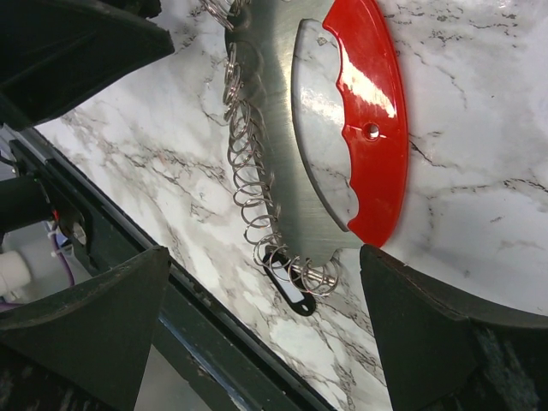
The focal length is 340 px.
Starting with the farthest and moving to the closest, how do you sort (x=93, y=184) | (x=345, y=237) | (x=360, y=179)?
(x=93, y=184) > (x=345, y=237) > (x=360, y=179)

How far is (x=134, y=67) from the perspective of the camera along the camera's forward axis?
6.73 inches

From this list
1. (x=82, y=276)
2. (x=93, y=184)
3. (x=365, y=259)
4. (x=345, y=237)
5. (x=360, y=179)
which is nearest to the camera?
(x=365, y=259)

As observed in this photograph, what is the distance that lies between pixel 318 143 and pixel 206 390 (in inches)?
12.04

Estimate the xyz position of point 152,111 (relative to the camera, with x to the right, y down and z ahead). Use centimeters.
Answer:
(-9.3, -7.2, 25.1)

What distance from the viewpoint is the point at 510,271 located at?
0.139 meters

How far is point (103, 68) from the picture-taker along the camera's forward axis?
16.4 centimetres

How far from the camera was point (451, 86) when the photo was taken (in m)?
0.129

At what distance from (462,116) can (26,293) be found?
918 millimetres

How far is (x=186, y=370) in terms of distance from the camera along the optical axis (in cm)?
36.7

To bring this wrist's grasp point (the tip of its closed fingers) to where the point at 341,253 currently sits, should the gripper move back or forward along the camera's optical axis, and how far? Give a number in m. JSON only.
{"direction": "forward", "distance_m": 0.040}

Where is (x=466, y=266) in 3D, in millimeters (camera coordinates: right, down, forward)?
(85, 27, 149)

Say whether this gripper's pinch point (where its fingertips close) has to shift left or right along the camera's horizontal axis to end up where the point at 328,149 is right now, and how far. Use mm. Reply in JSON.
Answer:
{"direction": "right", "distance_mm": 33}

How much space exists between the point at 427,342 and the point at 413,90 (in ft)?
0.331

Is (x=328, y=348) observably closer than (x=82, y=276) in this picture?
Yes

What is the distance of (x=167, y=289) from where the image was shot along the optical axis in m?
0.337

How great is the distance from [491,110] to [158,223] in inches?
10.31

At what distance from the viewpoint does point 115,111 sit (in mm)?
283

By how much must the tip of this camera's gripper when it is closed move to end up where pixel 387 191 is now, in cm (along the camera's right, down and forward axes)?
(5.7, -2.7, 0.5)

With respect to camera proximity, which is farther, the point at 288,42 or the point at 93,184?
the point at 93,184

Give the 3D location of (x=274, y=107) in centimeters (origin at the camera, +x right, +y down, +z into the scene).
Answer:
(-0.1, -5.4, 18.2)

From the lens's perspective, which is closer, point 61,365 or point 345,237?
point 61,365

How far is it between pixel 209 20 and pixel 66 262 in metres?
0.459

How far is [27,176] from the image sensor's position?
1.384 feet

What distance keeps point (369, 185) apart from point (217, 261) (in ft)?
0.489

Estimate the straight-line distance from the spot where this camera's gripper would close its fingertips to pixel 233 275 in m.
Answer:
0.118

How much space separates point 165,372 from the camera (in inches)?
16.06
